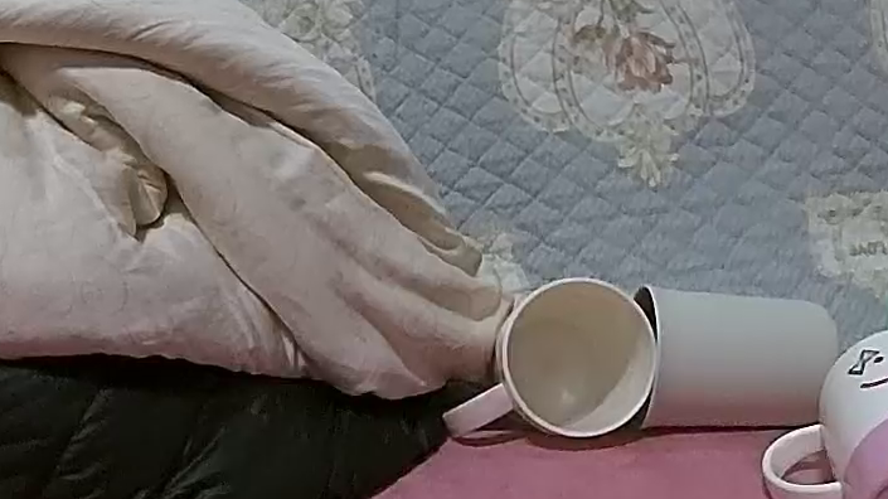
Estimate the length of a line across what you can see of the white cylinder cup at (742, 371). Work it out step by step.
True size ≈ 7.3 cm
Endpoints: (740, 429), (745, 297)
Size in pixels = √((745 - 740)² + (429 - 297)²) = 132 px
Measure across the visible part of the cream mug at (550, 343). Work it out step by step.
True size ≈ 7.9 cm
Endpoints: (548, 432), (553, 281)
Size in pixels = √((553 - 548)² + (432 - 281)²) = 151 px
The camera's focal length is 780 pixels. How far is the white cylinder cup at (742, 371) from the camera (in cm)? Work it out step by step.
Depth = focal length · true size / size in pixels = 780 · 7.3 / 132 = 43.1 cm
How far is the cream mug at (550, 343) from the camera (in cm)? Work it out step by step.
Depth = focal length · true size / size in pixels = 780 · 7.9 / 151 = 40.8 cm
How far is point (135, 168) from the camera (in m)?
0.317
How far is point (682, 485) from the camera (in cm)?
36.1
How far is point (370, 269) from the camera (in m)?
0.367
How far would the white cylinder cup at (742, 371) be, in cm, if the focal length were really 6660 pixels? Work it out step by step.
Depth = focal length · true size / size in pixels = 6660 · 7.3 / 132 = 368.3 cm
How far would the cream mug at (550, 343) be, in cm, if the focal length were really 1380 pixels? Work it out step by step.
Depth = focal length · true size / size in pixels = 1380 · 7.9 / 151 = 72.2 cm
